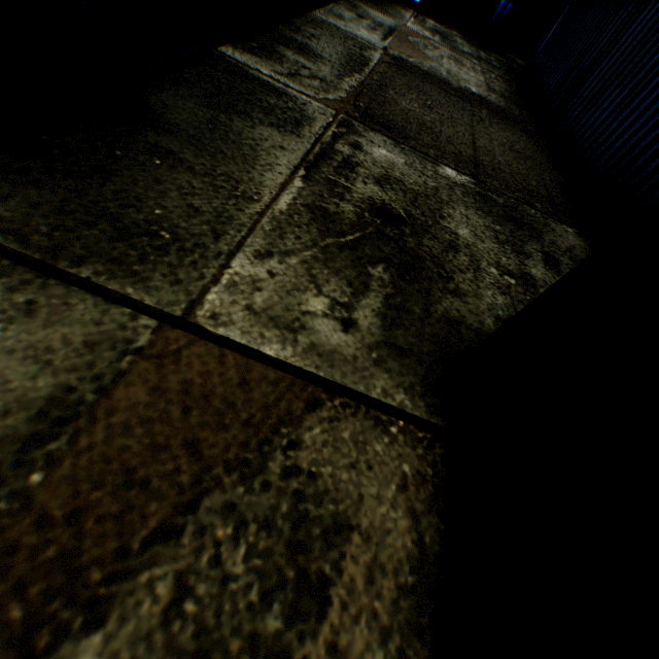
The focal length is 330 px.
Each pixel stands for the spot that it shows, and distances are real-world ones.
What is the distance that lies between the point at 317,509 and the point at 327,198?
107 inches

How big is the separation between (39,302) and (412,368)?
2.26 m

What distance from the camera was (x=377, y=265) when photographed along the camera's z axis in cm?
289

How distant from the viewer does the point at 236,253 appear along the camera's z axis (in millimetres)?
2426

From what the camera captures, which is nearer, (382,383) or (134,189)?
(382,383)

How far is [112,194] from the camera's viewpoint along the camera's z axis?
2373 millimetres

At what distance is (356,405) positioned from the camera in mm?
2023

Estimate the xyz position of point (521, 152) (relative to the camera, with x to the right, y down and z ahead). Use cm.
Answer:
(372, -342, 638)

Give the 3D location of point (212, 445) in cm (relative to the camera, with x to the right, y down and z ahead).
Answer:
(-58, 57, 163)

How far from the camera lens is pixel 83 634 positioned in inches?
45.3

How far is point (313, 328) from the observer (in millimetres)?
2256

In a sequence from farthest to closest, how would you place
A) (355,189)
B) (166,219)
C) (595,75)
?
(595,75) > (355,189) > (166,219)

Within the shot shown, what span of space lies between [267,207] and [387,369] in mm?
1735

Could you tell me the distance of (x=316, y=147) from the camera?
379cm

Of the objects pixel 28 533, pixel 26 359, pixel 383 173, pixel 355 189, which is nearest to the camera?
pixel 28 533

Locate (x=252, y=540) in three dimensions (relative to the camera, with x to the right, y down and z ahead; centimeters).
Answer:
(-34, 94, 146)

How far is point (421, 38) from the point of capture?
32.9 ft

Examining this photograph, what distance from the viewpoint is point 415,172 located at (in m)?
4.27

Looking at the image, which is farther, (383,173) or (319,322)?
(383,173)

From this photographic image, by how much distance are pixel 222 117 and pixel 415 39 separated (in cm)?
945

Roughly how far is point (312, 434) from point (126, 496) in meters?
0.89

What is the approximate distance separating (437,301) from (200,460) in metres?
2.21

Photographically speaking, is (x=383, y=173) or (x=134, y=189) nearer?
(x=134, y=189)
